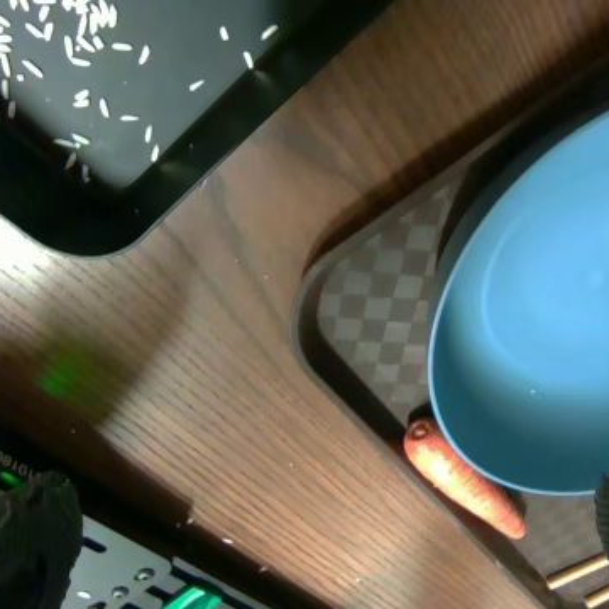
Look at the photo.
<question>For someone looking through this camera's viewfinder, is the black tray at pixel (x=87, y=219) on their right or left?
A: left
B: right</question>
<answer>A</answer>
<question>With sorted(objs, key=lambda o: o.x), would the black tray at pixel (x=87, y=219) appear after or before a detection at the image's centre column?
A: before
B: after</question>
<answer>A</answer>
